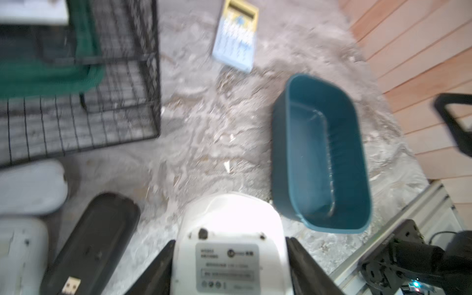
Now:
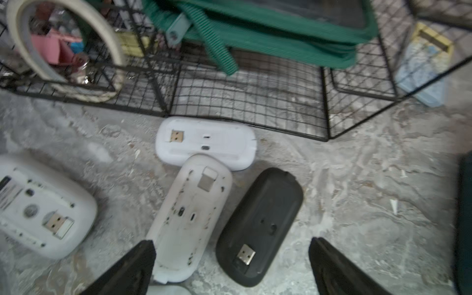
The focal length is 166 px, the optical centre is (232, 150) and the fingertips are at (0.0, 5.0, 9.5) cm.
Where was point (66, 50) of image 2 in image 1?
out of view
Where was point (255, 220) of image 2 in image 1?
[76, 255]
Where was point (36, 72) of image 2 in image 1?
out of view
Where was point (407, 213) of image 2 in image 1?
[238, 167]
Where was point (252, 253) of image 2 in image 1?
[78, 282]
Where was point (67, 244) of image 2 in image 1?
out of view
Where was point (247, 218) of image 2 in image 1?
[67, 256]
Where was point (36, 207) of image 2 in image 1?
out of view
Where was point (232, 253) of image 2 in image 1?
[55, 291]
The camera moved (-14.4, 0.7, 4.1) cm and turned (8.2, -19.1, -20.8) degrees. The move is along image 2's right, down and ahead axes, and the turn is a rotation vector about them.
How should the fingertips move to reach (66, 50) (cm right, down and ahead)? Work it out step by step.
Match in image 1: out of view, so can't triangulate
Estimated depth ~ 18.3 cm
Right of the camera ~ -18.4 cm
Down from the camera ~ -10.5 cm
Offset = (right, down, depth) - fingertips = (-18.4, -10.5, 18.3) - (0.0, 5.0, 9.5) = (-18.4, -15.5, 8.8) cm
Between the fingers? no
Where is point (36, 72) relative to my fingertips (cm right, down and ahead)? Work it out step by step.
Match in image 1: out of view, so can't triangulate
Estimated depth ~ 16.7 cm
Right of the camera ~ -19.8 cm
Down from the camera ~ -7.4 cm
Offset = (right, down, depth) - fingertips = (-19.8, -7.4, 16.7) - (0.0, 5.0, 9.5) = (-19.8, -12.4, 7.2) cm
Between the fingers? no
